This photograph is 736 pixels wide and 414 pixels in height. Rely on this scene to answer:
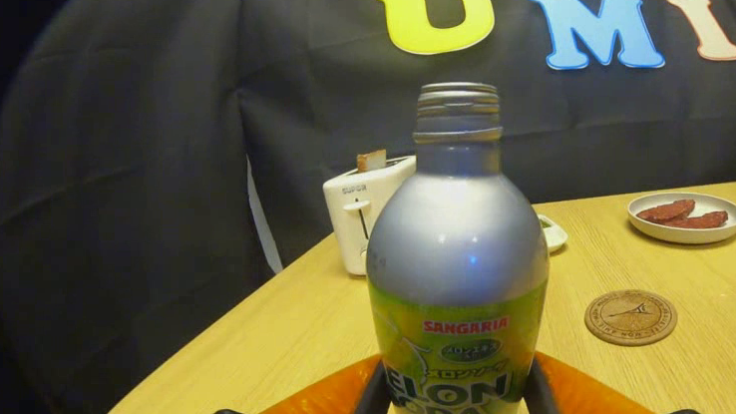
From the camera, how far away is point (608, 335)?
181mm

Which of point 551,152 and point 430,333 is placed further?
point 551,152

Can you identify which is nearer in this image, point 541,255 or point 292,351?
point 541,255

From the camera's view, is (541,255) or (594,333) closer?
(541,255)

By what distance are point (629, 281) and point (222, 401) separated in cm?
42.4

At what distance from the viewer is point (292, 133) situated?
818 millimetres

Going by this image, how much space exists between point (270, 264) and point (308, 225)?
18.5 centimetres

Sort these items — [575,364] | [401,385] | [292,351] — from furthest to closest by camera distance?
[292,351] → [575,364] → [401,385]

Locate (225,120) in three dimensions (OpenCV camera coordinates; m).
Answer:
(-0.396, -0.263, 0.796)

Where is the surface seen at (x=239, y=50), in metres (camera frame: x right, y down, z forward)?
(-0.416, -0.521, 0.813)

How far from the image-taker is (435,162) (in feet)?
0.296

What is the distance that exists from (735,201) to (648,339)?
1.707ft

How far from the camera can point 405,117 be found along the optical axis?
734 mm

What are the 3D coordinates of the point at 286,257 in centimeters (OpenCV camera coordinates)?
(-24.4, 16.3, 93.5)

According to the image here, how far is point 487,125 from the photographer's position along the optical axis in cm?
8.4

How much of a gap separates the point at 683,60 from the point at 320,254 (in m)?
1.010

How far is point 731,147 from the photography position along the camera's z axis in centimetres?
43.8

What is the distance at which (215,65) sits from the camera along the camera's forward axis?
76.1 cm

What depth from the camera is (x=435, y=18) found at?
2.182 feet

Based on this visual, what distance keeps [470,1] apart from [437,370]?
0.866 m

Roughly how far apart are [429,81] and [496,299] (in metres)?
0.725

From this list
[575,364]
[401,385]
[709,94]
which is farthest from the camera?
[709,94]

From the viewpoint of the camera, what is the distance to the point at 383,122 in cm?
75.2
